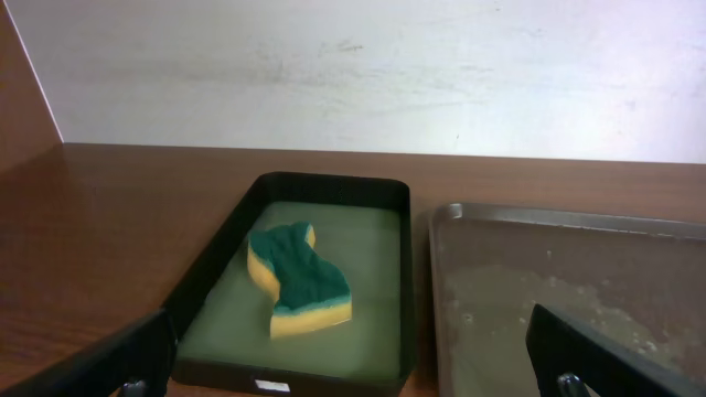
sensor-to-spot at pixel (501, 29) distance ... 20.4 inches.
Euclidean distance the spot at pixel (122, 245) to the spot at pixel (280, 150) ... 11.8 inches.
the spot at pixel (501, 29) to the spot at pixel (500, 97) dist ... 4.0 inches.
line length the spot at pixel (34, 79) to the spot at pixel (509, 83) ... 30.3 inches.
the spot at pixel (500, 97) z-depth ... 22.4 inches.
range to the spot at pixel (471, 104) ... 22.7 inches.
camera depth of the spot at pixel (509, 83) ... 22.0 inches.
